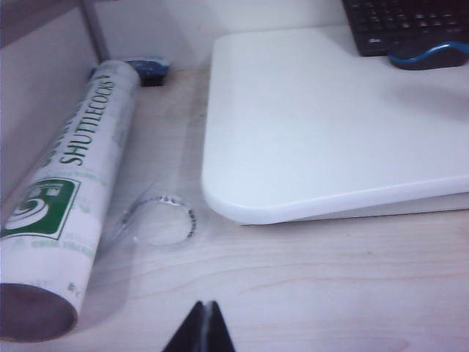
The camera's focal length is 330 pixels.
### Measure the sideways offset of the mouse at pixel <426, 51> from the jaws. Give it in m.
Right 0.229 m.

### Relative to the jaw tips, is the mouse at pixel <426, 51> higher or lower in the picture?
Higher.

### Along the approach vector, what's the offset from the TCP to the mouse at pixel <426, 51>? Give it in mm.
363 mm.

